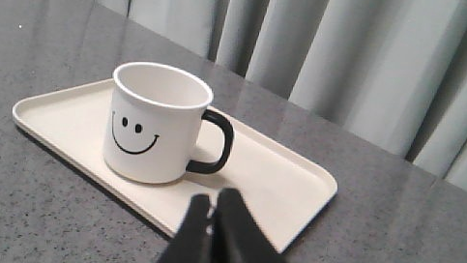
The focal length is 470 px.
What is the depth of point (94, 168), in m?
0.447
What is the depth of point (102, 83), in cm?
58.9
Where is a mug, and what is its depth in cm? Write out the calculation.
Pixel: (151, 136)
Edges: (109, 117), (233, 134)
Size in pixels = sqrt((233 - 109)^2 + (134 - 117)^2) = 125 px
Real size: about 11.4 cm
Depth = focal length * real size / size in pixels = 470 * 11.4 / 125 = 42.9 cm
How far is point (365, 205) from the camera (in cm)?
52.1
